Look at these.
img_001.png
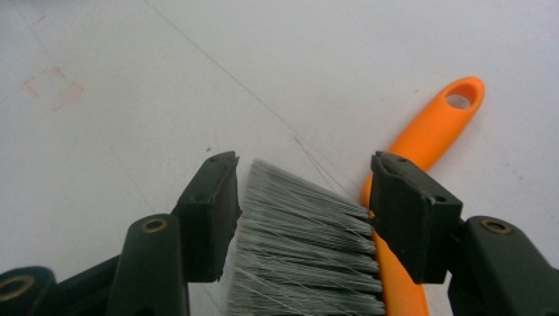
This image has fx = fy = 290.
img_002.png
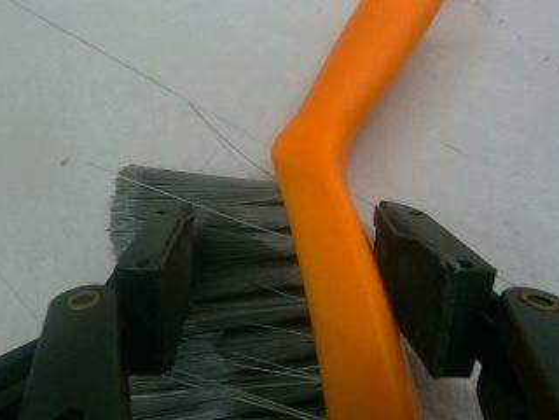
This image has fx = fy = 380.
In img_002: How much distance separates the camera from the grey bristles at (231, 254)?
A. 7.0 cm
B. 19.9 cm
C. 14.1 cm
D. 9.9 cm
D. 9.9 cm
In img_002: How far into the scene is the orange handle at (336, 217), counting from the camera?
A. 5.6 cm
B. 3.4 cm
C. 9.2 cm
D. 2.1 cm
C. 9.2 cm
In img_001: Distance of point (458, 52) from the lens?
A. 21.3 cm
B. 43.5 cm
A. 21.3 cm
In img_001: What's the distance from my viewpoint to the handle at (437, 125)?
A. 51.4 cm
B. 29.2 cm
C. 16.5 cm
C. 16.5 cm
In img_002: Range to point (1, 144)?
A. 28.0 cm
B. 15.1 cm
B. 15.1 cm
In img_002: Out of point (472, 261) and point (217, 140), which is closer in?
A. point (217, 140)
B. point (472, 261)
B. point (472, 261)
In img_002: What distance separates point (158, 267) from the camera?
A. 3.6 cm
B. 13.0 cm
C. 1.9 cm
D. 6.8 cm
D. 6.8 cm
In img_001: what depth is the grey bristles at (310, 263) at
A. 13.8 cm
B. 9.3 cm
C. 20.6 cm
A. 13.8 cm
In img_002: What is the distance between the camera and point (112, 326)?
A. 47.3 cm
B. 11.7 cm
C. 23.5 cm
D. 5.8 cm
D. 5.8 cm
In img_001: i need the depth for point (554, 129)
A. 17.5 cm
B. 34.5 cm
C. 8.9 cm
A. 17.5 cm
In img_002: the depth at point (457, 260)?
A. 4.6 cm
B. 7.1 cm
B. 7.1 cm
